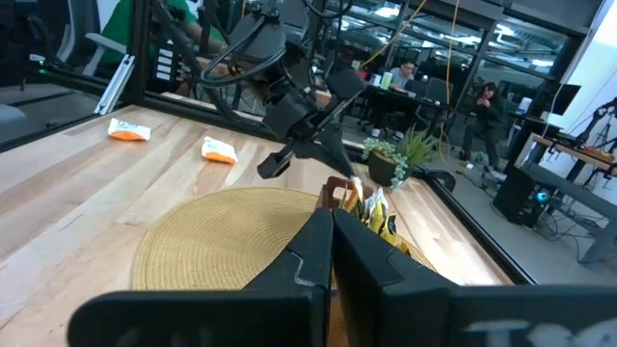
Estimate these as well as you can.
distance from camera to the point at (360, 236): 8 cm
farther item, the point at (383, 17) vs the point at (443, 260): The point at (383, 17)
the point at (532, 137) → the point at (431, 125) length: 107 cm
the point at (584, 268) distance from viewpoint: 253 cm
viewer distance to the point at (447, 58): 382 cm
